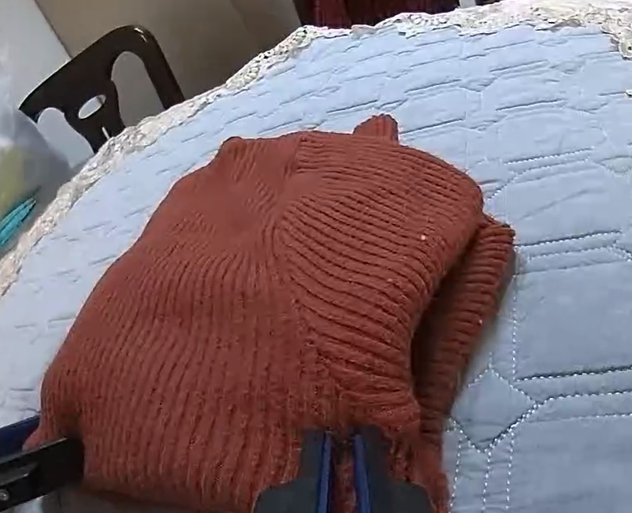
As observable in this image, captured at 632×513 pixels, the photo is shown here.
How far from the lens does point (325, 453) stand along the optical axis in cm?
10.3

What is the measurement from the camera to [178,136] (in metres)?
0.51

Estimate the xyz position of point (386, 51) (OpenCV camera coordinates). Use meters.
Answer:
(0.062, -0.192, 0.420)

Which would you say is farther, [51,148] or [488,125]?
[51,148]

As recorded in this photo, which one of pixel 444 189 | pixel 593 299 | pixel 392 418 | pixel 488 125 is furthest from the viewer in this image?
pixel 488 125

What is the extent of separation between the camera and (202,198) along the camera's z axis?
0.839 ft

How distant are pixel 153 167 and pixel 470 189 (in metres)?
0.36

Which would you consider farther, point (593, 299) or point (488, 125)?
point (488, 125)

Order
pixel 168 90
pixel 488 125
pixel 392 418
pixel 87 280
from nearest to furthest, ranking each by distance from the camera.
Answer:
pixel 392 418
pixel 488 125
pixel 87 280
pixel 168 90

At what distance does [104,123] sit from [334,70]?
66.1 cm

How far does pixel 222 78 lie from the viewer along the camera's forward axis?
1164mm

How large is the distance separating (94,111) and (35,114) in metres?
0.15

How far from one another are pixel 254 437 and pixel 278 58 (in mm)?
504

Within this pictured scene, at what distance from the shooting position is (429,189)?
17.8cm

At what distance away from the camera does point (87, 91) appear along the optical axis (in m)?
0.87

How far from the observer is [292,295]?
14.8 centimetres

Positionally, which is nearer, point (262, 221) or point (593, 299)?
point (593, 299)

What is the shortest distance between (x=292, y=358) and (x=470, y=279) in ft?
0.22

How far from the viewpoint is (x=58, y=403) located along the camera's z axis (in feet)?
0.56

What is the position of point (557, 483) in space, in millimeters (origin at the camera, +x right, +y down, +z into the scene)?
(61, 56, 102)

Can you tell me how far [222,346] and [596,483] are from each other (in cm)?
11.5

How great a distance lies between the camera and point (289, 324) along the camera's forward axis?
0.14 metres

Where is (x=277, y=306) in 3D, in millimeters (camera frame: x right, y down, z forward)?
(-12, 15, 148)
